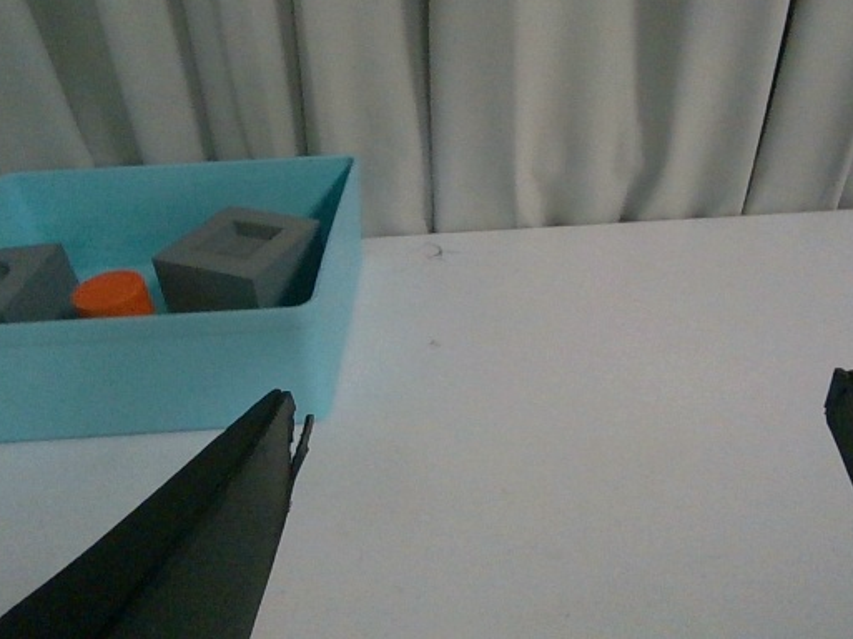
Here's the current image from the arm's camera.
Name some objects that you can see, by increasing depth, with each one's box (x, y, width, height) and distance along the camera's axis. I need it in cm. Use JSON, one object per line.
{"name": "orange cylinder", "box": [71, 270, 84, 48], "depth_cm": 46.6}
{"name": "dark gray block", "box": [153, 208, 168, 103], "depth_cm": 49.7}

